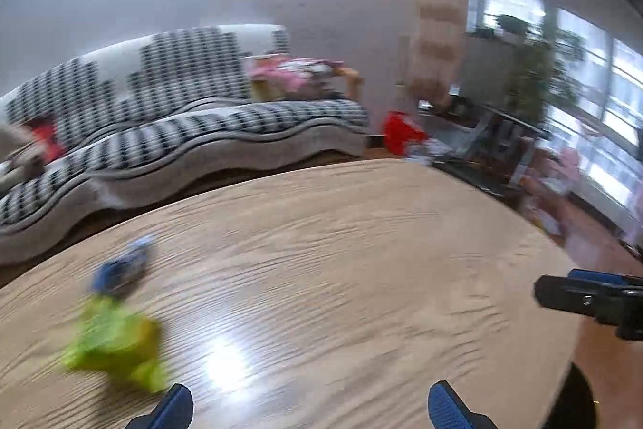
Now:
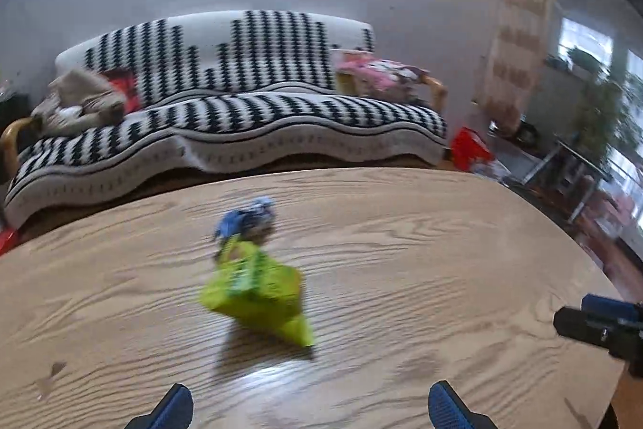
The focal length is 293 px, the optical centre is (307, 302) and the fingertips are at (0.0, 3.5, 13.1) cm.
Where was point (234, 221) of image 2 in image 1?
[100, 273]
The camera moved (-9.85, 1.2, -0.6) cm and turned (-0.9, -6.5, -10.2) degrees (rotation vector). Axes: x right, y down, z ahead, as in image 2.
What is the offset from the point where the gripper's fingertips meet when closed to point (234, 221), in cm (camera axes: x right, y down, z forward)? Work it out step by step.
Match in image 1: (100, 273)
Lens distortion: too large to triangulate
Estimated depth ≈ 27.4 cm
Right of the camera ≈ -7.2 cm
Down from the camera ≈ -7.9 cm
Offset = (right, down, depth) - fingertips = (-7.2, -7.9, 27.4) - (0.0, 3.5, 13.1) = (-7.2, -11.4, 14.3) cm
Between the fingers? no
